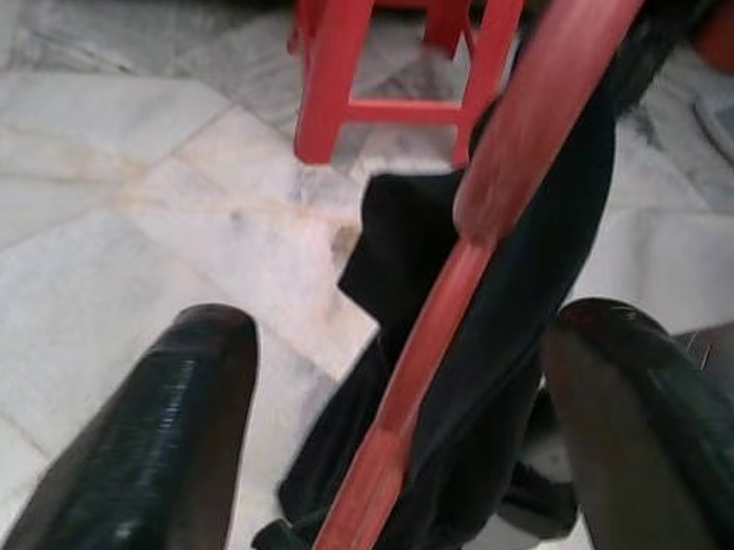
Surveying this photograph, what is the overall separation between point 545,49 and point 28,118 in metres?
1.096

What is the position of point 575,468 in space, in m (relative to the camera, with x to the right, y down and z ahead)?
(0.031, 0.029, 0.091)

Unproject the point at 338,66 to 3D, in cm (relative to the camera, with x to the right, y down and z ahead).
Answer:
(-4.5, -32.2, 96.5)

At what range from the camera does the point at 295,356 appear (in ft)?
2.903

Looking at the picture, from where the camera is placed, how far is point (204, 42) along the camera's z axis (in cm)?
118.1

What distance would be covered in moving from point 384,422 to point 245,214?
2.855ft

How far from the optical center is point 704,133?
1.329 meters

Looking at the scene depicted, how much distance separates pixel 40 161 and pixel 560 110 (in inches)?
40.44

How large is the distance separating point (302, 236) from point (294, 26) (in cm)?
45.1

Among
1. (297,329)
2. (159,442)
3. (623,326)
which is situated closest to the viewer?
(159,442)

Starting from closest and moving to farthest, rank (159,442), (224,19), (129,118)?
(159,442), (129,118), (224,19)

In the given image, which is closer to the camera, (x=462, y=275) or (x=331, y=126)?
(x=462, y=275)

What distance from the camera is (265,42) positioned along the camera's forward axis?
3.982 ft

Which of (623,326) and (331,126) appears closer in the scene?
(623,326)

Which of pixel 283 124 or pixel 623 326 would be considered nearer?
pixel 623 326

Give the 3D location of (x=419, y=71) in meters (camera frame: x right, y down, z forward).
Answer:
(0.106, -0.412, 1.263)

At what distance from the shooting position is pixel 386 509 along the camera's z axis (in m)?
0.167

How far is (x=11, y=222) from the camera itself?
905 millimetres

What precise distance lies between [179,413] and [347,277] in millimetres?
215

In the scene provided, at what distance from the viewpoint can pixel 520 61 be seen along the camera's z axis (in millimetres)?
117

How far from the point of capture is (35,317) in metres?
0.837

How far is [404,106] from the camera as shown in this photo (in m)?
1.027

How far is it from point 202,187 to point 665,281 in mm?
815
